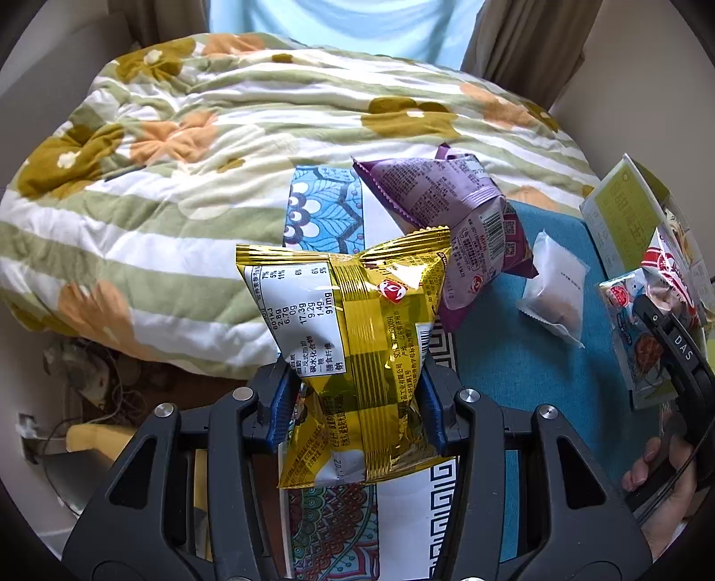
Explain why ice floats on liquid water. Ice floats because water expands as it freezes, making ice less dense than liquid water.
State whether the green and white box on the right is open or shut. Open at the top
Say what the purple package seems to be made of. It seems to be made of thin, crinkly plastic film.
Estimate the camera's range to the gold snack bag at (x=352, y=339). 83 millimetres
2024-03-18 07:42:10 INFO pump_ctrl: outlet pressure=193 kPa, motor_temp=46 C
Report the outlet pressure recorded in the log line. 193 kPa
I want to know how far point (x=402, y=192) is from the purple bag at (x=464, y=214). 41 millimetres
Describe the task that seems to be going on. A gripper seems to be picking up or moving packaged snacks on a table beside a bed.
